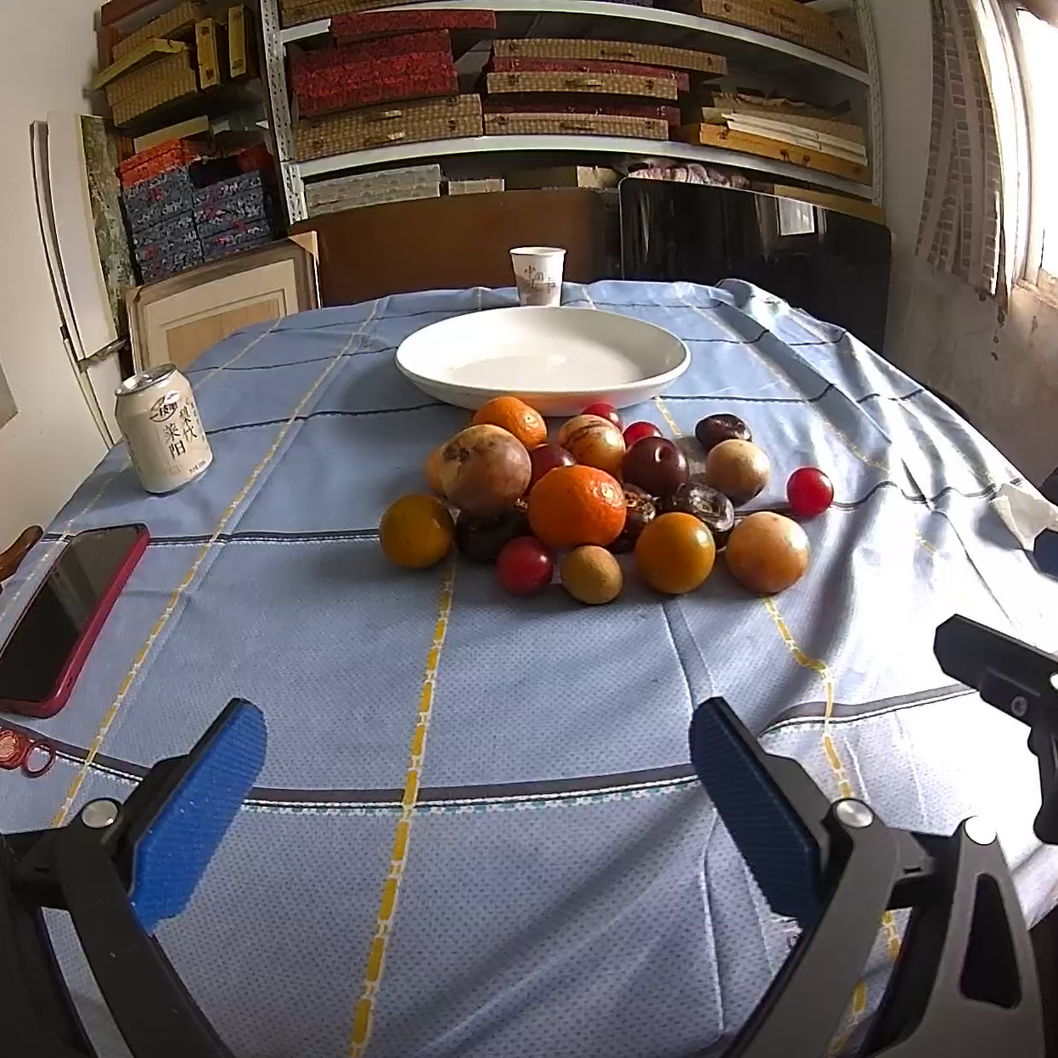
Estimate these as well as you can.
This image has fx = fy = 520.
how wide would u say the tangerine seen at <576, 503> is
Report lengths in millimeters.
Around 45 mm across.
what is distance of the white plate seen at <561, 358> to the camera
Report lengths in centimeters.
Its depth is about 47.6 cm.
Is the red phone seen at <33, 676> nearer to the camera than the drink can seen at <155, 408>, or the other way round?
I'd say the red phone.
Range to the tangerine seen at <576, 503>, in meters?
Somewhere near 0.230 m.
